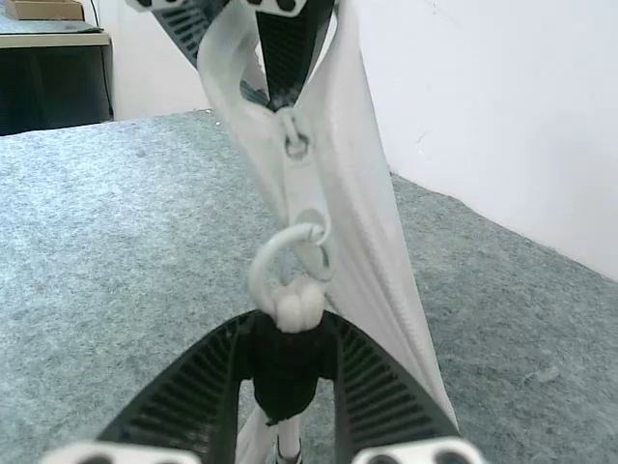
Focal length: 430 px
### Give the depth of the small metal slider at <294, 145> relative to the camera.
Roughly 0.111m from the viewpoint.

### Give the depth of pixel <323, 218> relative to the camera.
Roughly 0.112m from the viewpoint.

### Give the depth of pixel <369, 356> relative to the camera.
Roughly 0.106m from the viewpoint.

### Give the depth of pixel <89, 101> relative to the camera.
Roughly 1.050m from the viewpoint.

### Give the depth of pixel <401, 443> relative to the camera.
Roughly 0.083m from the viewpoint.

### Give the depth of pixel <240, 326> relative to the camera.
Roughly 0.119m from the viewpoint.

